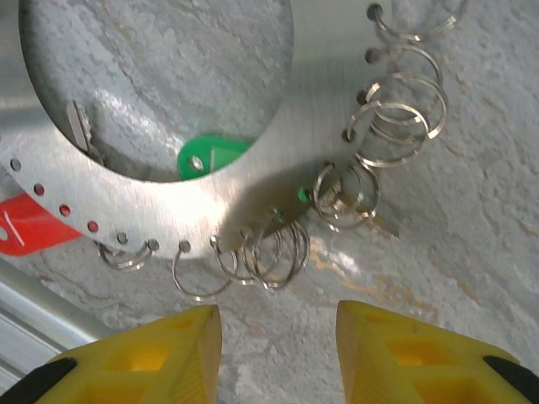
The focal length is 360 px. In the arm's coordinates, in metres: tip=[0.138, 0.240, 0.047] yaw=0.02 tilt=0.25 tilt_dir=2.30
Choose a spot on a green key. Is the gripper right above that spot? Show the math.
Green key: pixel (211, 157)
Going straight down, the gripper lands at: (294, 259)
Gap right in the image ≈ -0.027 m
Gap up in the image ≈ 0.038 m
Image right, in the arm's axes = (cos(yaw), sin(yaw)) = (cos(0.02), sin(0.02)) = (1.000, 0.020)
Image up, in the arm's axes = (-sin(yaw), cos(yaw)) = (-0.020, 1.000)
Move = gap right * image right + gap up * image up = -0.027 * (1.000, 0.020) + 0.038 * (-0.020, 1.000) = (-0.028, 0.037) m
New position = tip + move = (0.138, 0.240) + (-0.028, 0.037) = (0.110, 0.277) m
Distance to move = sqrt((-0.028)^2 + 0.037^2) = 0.046 m
Lined up (within 0.02 m)? 0.046 >= 0.02, so no
